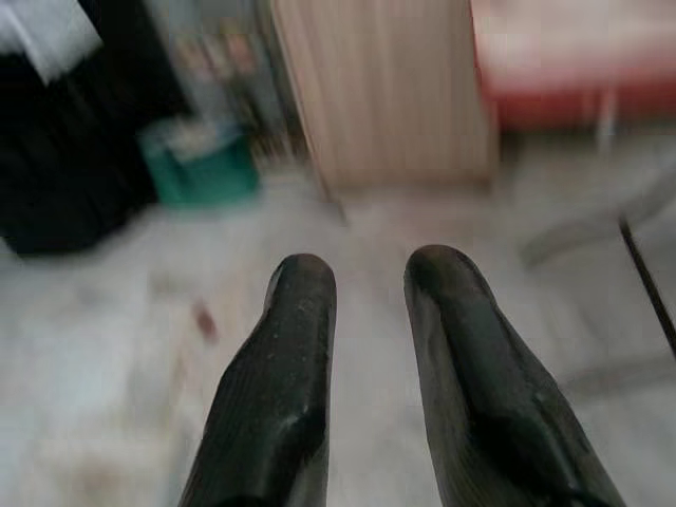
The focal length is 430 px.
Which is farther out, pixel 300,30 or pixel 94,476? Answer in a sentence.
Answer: Pixel 300,30 is farther.
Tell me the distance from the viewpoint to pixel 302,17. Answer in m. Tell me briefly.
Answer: Roughly 1.136 m from the viewpoint.
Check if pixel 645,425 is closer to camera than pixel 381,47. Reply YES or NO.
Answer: YES.
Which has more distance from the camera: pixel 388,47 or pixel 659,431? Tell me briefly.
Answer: Pixel 388,47, by depth.
